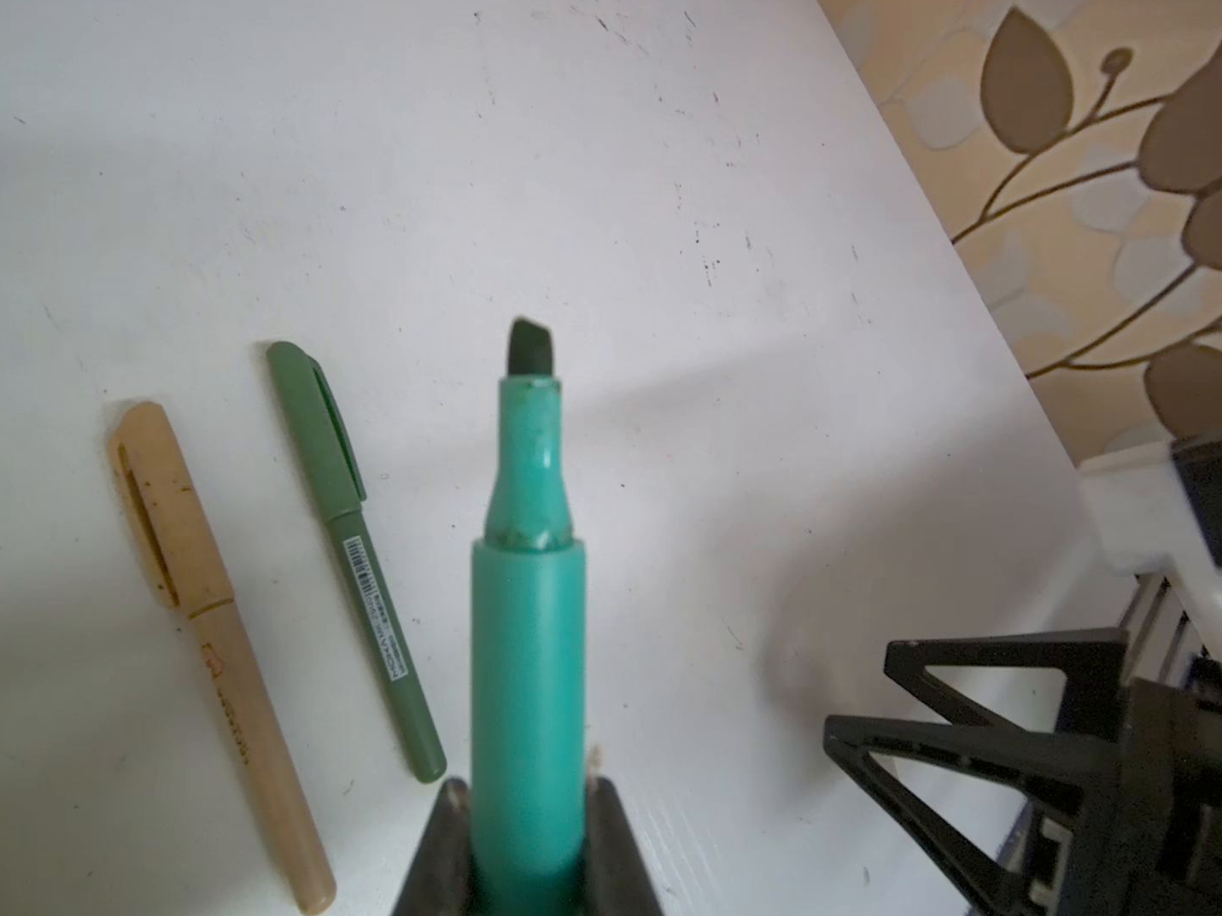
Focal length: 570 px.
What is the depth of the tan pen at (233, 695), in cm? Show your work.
Actual span ≈ 13.6 cm
Edges: (126, 412), (315, 913)
Span in the image = √((315 - 126)² + (913 - 412)²) = 535 px
Distance from the camera = focal length × actual span / span in the image = 570 × 13.6 / 535 = 14.5 cm
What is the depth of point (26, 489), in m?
0.151
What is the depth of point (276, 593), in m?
0.171
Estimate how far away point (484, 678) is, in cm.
6.6
